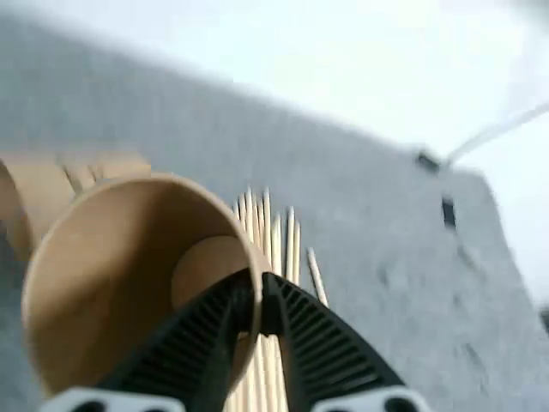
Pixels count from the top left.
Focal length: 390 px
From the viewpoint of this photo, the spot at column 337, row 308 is 0.349 m away.
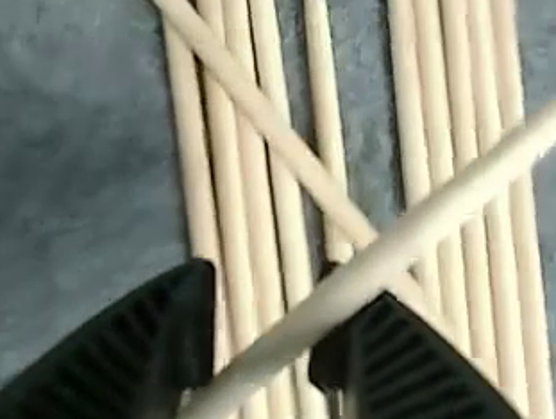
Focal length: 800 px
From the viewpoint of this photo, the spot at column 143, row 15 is 0.175 m away.
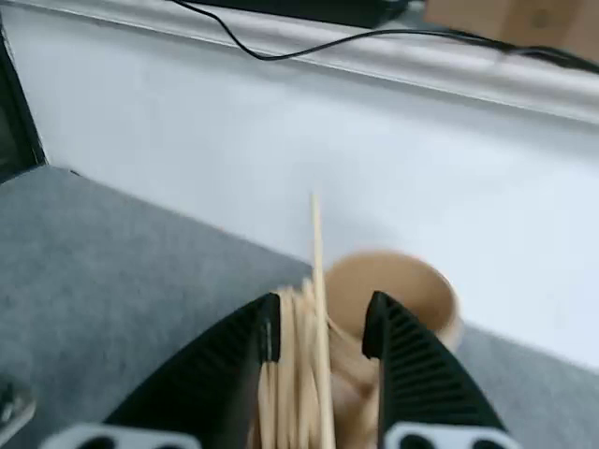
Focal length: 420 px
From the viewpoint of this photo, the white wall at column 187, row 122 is 0.476 m away.
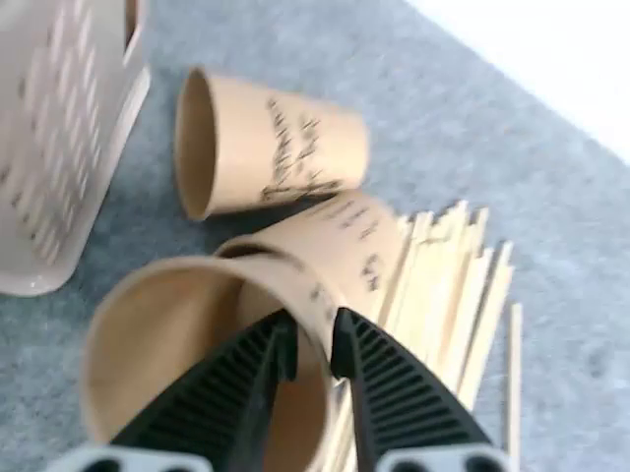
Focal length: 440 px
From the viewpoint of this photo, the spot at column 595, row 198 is 0.386 m away.
